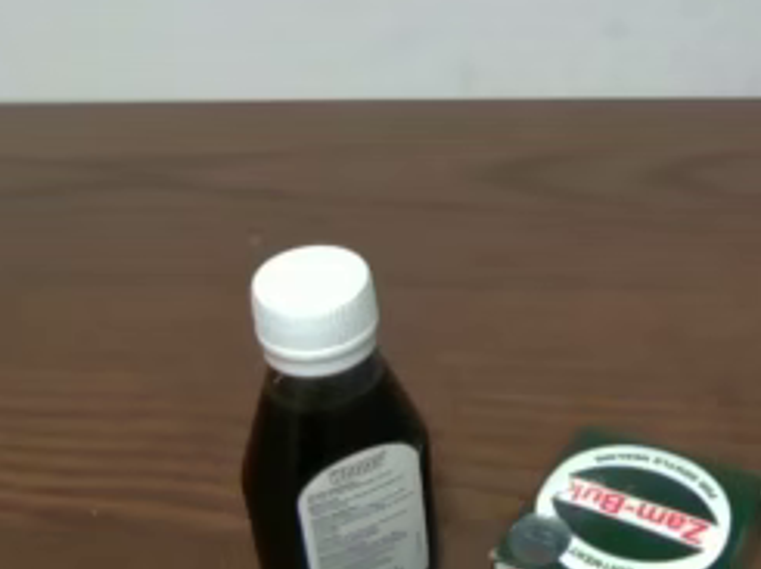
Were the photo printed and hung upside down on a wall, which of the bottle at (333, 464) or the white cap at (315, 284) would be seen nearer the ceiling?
The bottle
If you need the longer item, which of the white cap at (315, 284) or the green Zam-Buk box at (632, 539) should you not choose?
The white cap
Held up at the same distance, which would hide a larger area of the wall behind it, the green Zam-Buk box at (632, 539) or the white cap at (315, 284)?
The green Zam-Buk box
